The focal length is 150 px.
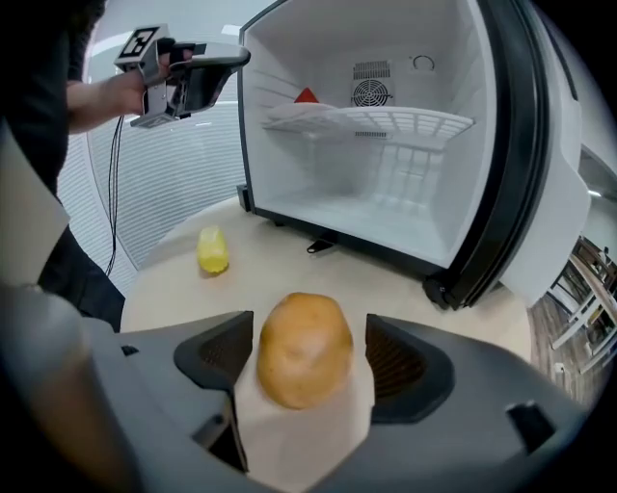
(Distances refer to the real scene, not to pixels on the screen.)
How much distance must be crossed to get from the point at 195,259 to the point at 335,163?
417mm

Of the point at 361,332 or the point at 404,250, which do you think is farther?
the point at 404,250

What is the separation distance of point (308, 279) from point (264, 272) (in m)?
0.071

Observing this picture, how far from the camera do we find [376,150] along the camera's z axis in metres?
0.299

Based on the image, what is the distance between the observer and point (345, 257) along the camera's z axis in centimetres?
24.7

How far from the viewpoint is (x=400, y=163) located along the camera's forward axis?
280 millimetres

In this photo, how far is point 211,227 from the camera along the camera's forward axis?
0.839ft

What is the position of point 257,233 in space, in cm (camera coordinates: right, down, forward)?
(-11.7, -2.7, 32.6)

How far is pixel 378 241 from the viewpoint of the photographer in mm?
197

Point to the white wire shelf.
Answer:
(376, 120)

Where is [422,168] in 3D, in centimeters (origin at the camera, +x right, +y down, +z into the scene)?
(25.5, -17.4, 25.5)

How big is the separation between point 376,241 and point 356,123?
0.728 ft

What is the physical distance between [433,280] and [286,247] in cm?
24.5

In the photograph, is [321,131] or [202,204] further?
[202,204]

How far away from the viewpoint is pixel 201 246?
0.655 feet

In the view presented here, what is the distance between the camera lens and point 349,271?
221 mm

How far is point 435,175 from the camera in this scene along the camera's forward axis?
245 millimetres

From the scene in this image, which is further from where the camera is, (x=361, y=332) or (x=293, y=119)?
(x=293, y=119)
